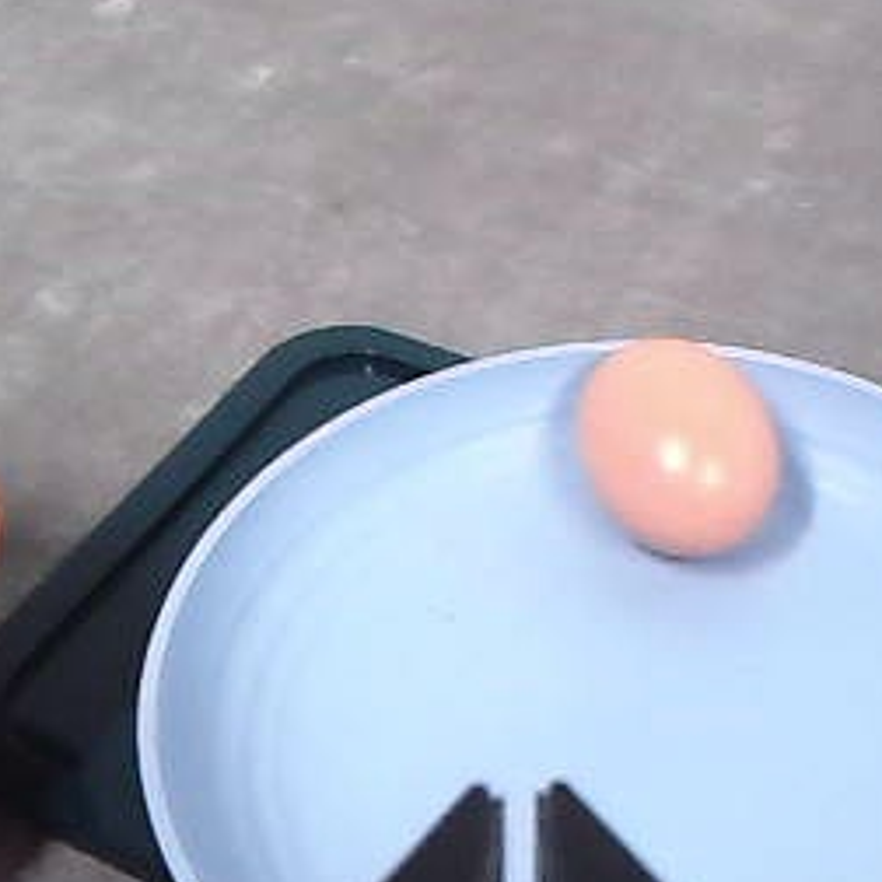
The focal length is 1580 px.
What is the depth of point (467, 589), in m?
0.357
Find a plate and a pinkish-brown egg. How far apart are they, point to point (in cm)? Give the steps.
Plate: at (876, 733), depth ≈ 32.6 cm
Pinkish-brown egg: at (673, 428), depth ≈ 34.2 cm
Difference across the image ≈ 7.5 cm
Depth difference = 34.2 - 32.6 = 1.6 cm
Total distance = √(difference across the image² + depth difference²) = √(7.5² + 1.6²) = 7.7 cm
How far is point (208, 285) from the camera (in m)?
0.462
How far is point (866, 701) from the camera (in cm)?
33.2
